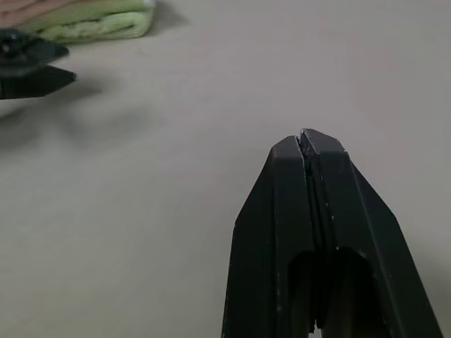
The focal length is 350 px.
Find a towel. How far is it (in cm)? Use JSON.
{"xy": [107, 18], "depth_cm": 38.7}
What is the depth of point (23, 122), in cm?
27.0
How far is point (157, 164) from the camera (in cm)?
22.1
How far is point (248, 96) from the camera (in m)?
0.283
